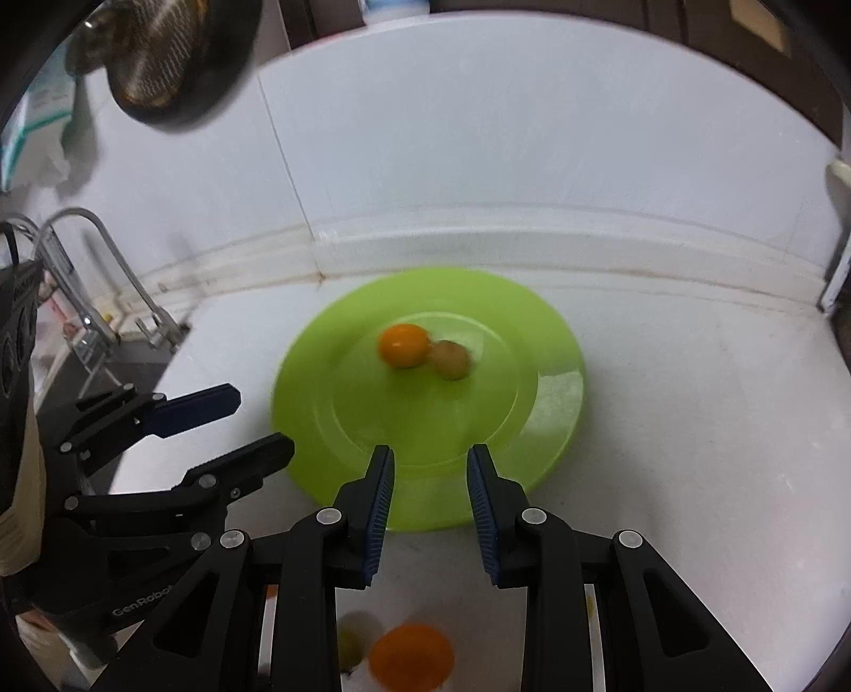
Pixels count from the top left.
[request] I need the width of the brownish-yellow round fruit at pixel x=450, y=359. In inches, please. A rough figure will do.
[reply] 1 in
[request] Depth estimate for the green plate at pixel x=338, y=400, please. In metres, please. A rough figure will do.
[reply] 0.23 m
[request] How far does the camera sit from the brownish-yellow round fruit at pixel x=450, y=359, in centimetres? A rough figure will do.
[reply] 22 cm
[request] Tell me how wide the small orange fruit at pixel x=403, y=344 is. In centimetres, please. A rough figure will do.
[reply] 4 cm
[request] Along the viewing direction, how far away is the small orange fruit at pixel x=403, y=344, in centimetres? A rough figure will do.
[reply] 22 cm
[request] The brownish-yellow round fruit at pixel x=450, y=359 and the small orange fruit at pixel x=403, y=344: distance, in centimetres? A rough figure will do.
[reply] 3 cm
